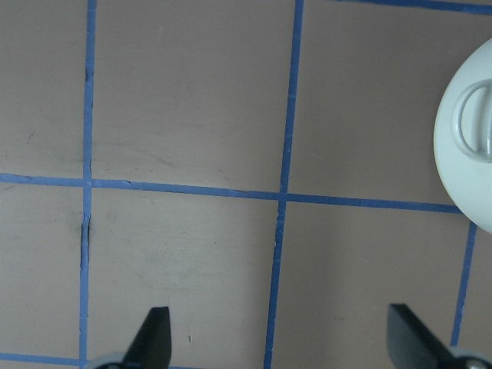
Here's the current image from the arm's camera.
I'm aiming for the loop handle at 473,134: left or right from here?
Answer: Right, no doubt.
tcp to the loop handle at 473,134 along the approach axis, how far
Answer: 0.169 m.
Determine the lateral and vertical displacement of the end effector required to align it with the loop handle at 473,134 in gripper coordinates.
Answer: Move the gripper 0.191 m to the right and 0.086 m up.
